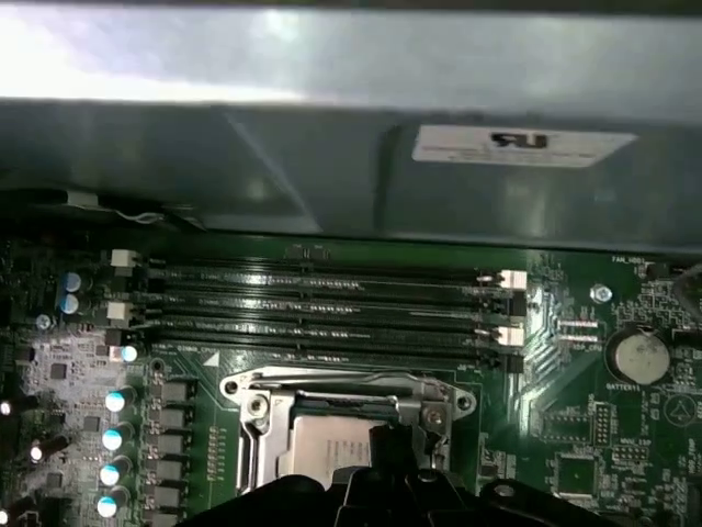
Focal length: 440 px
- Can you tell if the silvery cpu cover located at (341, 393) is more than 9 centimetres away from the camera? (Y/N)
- Y
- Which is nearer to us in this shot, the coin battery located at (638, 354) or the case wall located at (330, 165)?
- the case wall
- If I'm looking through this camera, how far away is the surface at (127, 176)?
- approximately 11.0 centimetres
